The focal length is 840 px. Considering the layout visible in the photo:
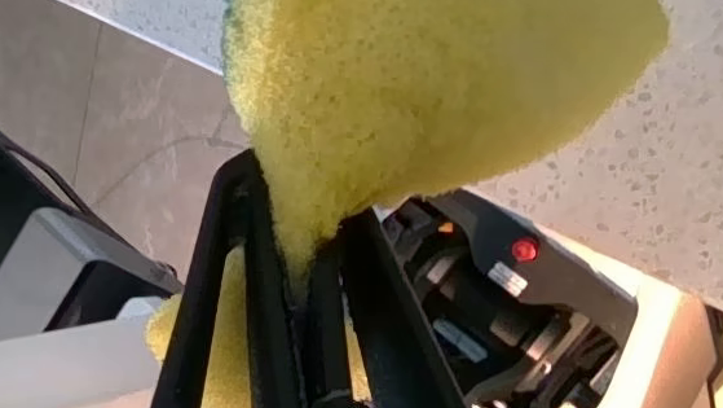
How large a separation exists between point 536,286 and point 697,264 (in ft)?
2.372

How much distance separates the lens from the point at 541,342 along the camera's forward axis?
3.566 feet

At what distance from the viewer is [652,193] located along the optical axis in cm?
32.2

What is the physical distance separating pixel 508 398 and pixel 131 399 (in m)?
0.833

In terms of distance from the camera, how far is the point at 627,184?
1.067 feet

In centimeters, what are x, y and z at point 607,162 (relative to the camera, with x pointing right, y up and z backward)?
(8.7, 1.5, -32.7)

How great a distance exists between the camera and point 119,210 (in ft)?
5.387

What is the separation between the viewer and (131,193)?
1.622 meters

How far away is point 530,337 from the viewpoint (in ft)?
3.558

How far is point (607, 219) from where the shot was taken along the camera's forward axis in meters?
0.332

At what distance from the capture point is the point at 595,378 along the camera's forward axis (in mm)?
1099

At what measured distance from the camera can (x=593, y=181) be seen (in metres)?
0.331

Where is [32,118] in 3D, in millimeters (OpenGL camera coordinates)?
(-711, 186, -1717)

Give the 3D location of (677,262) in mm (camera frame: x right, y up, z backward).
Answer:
(111, -21, -325)
